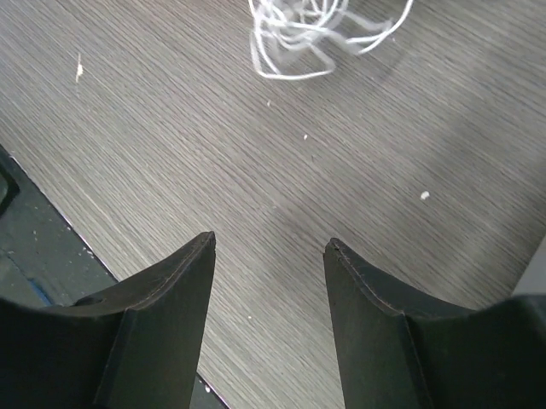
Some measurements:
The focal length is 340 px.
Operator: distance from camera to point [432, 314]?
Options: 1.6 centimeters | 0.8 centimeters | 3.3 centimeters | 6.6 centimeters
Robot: 6.6 centimeters
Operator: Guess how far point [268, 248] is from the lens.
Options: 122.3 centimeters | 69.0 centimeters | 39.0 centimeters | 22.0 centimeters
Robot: 22.0 centimeters
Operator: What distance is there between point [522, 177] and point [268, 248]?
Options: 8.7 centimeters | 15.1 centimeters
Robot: 15.1 centimeters
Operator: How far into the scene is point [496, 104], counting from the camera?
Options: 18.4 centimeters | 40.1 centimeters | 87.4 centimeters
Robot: 18.4 centimeters
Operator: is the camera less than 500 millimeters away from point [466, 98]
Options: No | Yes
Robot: Yes
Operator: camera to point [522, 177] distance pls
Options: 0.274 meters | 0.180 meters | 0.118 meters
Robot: 0.180 meters
